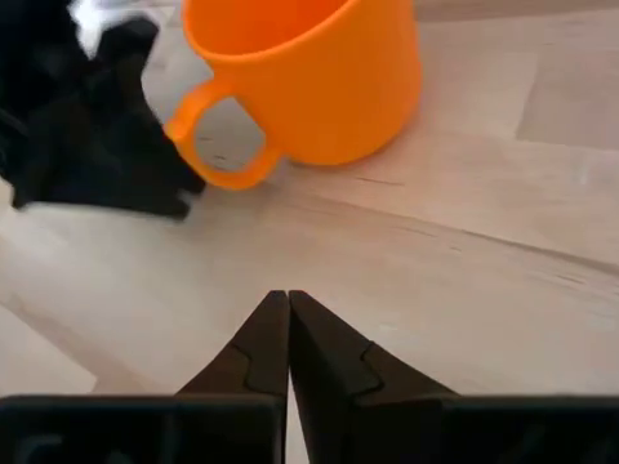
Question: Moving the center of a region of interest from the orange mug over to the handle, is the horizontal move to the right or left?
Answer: left

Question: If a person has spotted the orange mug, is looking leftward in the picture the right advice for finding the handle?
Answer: yes

